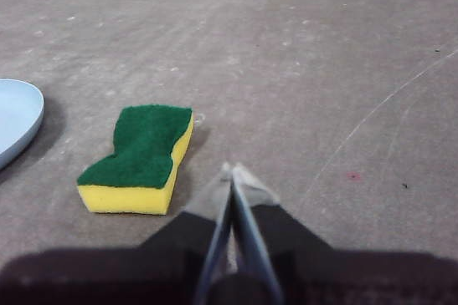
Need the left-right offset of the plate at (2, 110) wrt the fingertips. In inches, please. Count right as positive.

-10.0

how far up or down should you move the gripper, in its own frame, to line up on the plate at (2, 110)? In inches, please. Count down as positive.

3.4

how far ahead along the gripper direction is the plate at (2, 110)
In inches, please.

10.7

